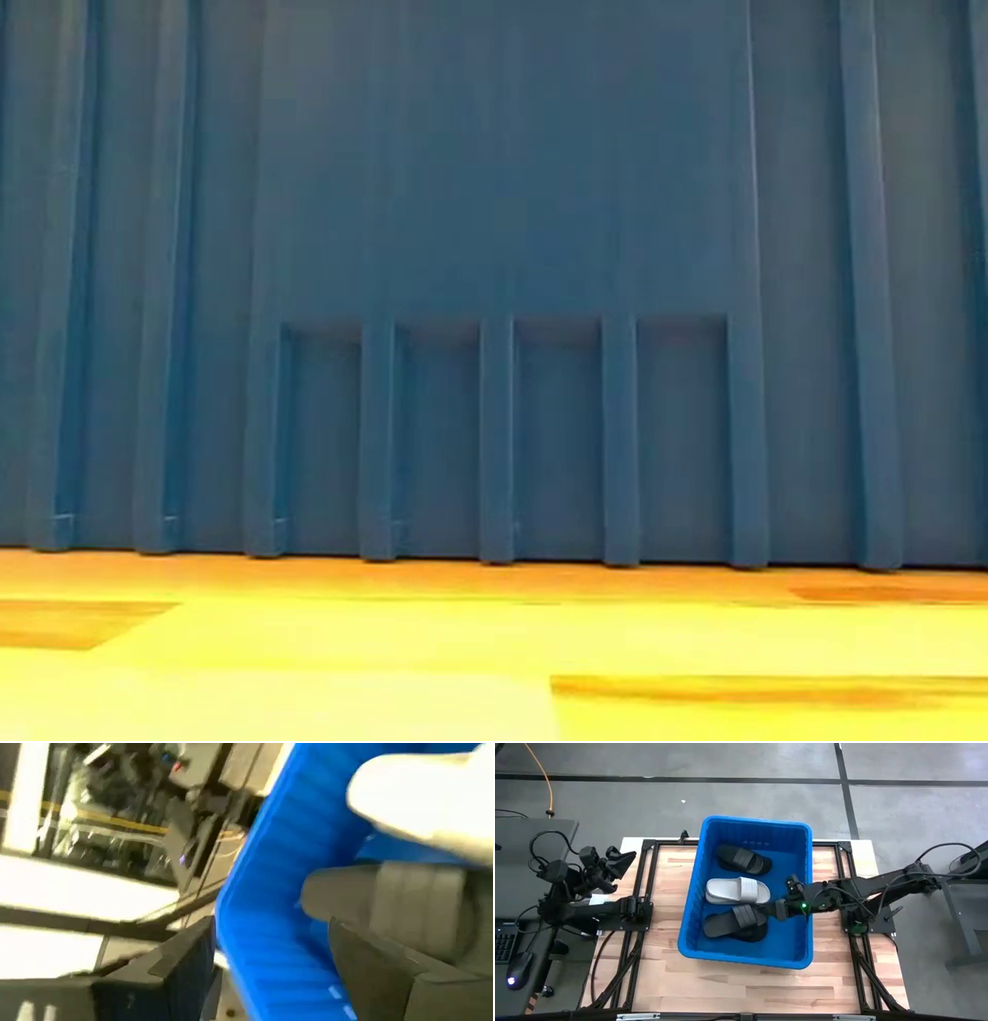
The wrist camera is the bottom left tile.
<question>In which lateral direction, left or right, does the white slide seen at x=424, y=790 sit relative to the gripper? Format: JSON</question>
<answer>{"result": "right"}</answer>
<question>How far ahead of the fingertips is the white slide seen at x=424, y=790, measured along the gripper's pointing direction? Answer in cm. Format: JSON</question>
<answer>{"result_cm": 17.4}</answer>
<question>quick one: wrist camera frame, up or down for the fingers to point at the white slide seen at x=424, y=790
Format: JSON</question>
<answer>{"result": "up"}</answer>
